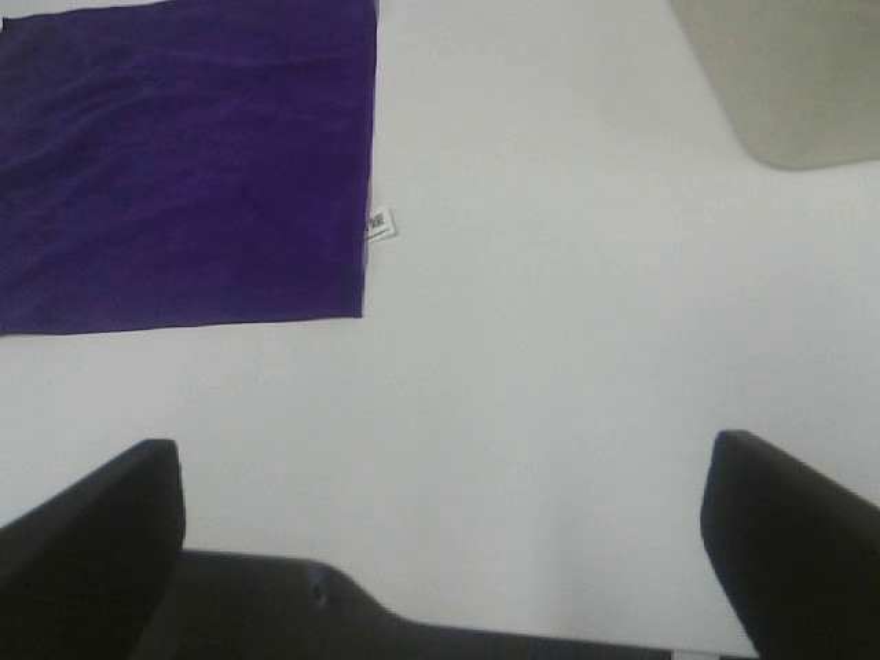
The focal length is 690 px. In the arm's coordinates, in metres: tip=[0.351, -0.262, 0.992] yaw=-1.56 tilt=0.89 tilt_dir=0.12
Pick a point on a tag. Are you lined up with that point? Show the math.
Tag: at (380, 226)
Going straight down, the gripper lands at: (494, 624)
Offset right in the picture ≈ -0.062 m
Offset up in the picture ≈ 0.234 m
Picture right, in the arm's axes = (cos(yaw), sin(yaw)) = (cos(-1.56), sin(-1.56)) = (0.011, -1.000)
Picture up, in the arm's axes = (-sin(yaw), cos(yaw)) = (1.000, 0.011)
Move = offset right * picture right + offset up * picture up = -0.062 * (0.011, -1.000) + 0.234 * (1.000, 0.011) = (0.233, 0.065) m
Goal = tip + move = (0.351, -0.262) + (0.233, 0.065) = (0.584, -0.197) m
Distance to move = sqrt(0.233^2 + 0.065^2) = 0.242 m
Lined up (within 0.02 m)? 0.242 >= 0.02, so no
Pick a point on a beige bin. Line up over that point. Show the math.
Beige bin: at (792, 65)
Going straight down, the gripper lands at: (494, 624)
Offset right in the picture ≈ 0.177 m
Offset up in the picture ≈ 0.267 m
Picture right, in the arm's axes = (cos(yaw), sin(yaw)) = (cos(-1.56), sin(-1.56)) = (0.011, -1.000)
Picture up, in the arm's axes = (-sin(yaw), cos(yaw)) = (1.000, 0.011)
Move = offset right * picture right + offset up * picture up = 0.177 * (0.011, -1.000) + 0.267 * (1.000, 0.011) = (0.269, -0.174) m
Goal = tip + move = (0.351, -0.262) + (0.269, -0.174) = (0.620, -0.436) m
Distance to move = sqrt(0.269^2 + (-0.174)^2) = 0.320 m
Already lined up (within 0.02 m)? 0.320 >= 0.02, so no
